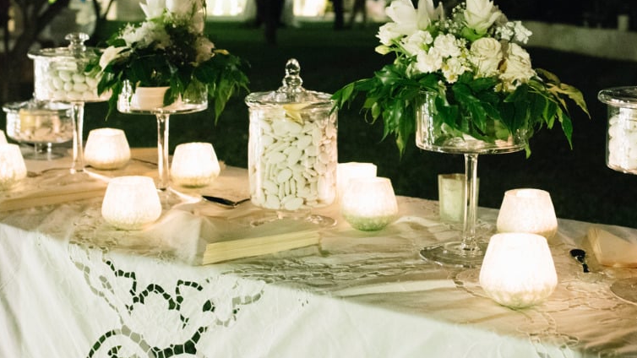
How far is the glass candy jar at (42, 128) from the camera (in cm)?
330.3
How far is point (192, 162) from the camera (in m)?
2.900
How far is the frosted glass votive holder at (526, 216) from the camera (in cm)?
228.3
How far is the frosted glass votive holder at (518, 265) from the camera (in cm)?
180.3
